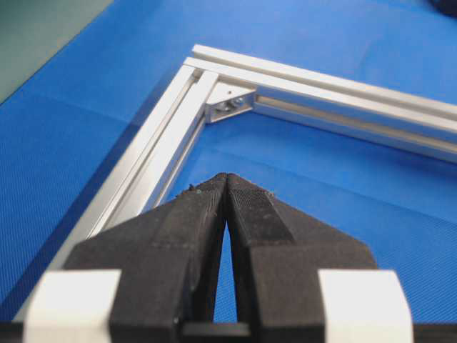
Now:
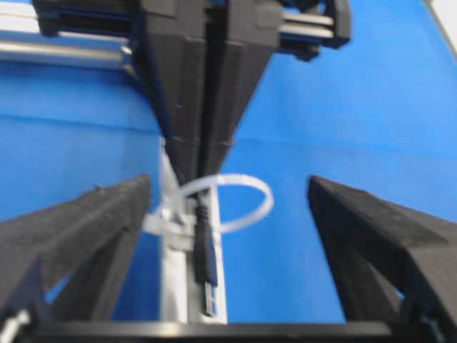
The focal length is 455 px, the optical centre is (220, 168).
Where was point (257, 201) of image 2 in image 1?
out of view
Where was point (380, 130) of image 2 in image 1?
out of view
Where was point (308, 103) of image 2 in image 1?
out of view
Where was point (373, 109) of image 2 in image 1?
out of view
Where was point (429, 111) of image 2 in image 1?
out of view
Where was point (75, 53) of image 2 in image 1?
[446, 146]
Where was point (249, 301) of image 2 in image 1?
out of view
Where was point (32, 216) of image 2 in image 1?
on the gripper
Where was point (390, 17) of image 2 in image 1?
out of view
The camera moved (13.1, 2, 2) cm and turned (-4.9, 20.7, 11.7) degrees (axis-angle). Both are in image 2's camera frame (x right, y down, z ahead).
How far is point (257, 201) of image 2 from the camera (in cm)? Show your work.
Match in image 1: out of view, so can't triangulate
Depth by eye ≈ 28.6 cm
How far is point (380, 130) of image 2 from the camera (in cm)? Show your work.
Match in image 1: out of view, so can't triangulate
Depth by eye ≈ 35.4 cm
